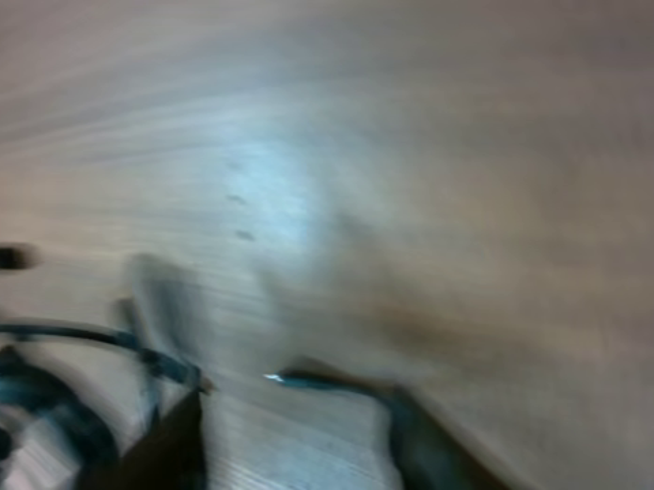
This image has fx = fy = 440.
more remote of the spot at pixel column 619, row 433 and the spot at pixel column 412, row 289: spot at pixel column 412, row 289
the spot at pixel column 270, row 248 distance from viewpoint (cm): 32.2
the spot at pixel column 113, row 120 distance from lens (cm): 42.6
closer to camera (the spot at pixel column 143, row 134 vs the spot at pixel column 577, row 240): spot at pixel column 577, row 240
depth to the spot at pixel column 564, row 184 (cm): 23.5
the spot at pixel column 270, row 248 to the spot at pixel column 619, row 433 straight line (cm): 22.7
